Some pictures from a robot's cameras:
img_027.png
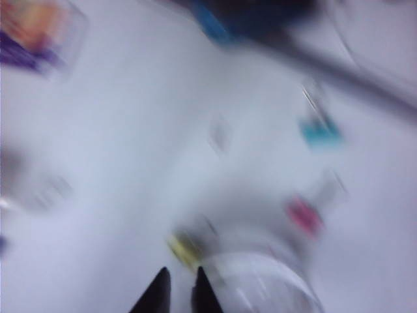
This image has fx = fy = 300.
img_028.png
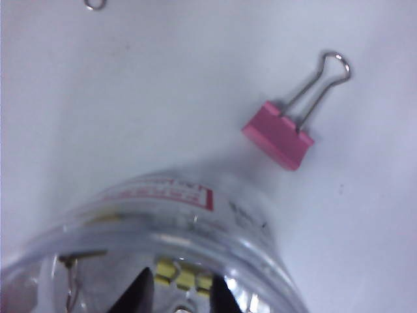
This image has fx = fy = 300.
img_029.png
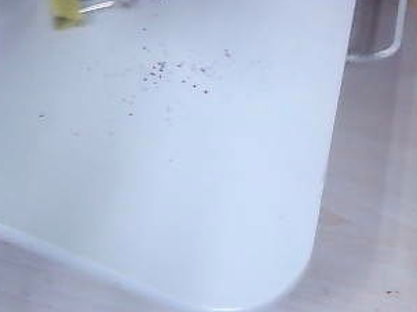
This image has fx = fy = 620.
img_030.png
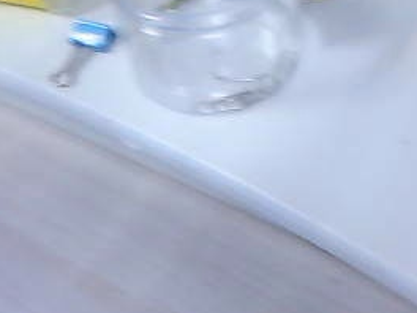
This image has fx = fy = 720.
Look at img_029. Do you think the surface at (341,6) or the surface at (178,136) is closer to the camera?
The surface at (178,136).

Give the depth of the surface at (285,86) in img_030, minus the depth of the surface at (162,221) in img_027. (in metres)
0.145 meters.

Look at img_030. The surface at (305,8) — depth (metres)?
Roughly 0.425 meters.

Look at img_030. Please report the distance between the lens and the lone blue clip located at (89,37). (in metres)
Roughly 0.426 meters.

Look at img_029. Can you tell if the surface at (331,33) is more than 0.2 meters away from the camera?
Yes.

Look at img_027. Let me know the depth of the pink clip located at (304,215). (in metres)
Roughly 0.226 meters.

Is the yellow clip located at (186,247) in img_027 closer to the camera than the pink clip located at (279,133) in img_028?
No.

